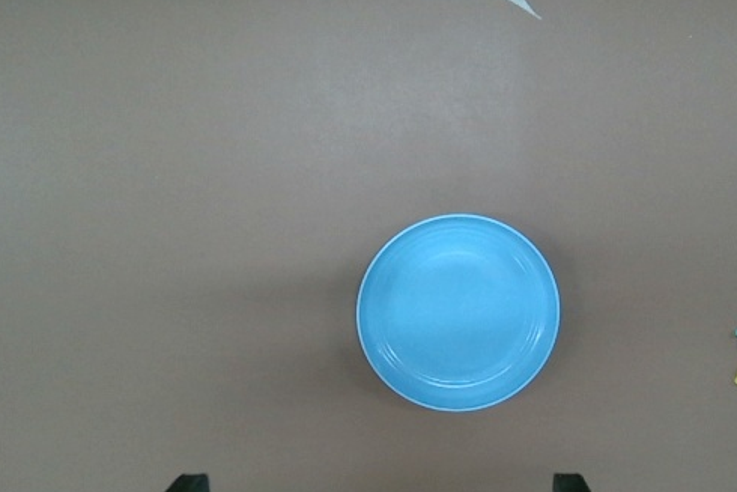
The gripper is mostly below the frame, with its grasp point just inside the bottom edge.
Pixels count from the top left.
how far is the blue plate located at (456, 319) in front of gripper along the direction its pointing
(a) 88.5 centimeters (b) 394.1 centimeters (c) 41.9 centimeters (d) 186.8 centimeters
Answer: c
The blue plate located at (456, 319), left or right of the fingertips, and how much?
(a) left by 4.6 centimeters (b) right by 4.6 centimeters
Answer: b
